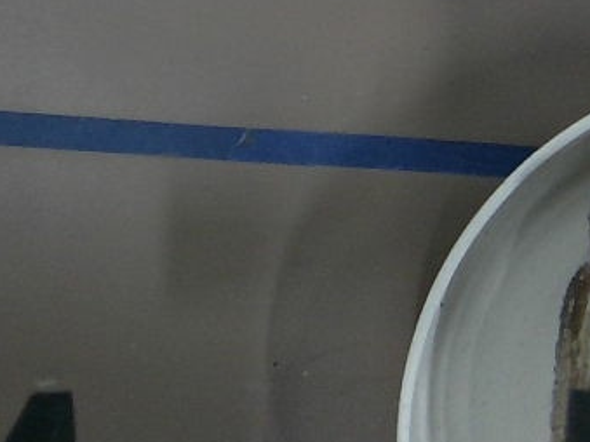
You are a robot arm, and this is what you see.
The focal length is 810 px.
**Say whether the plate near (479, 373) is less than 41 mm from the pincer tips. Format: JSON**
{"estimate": false}

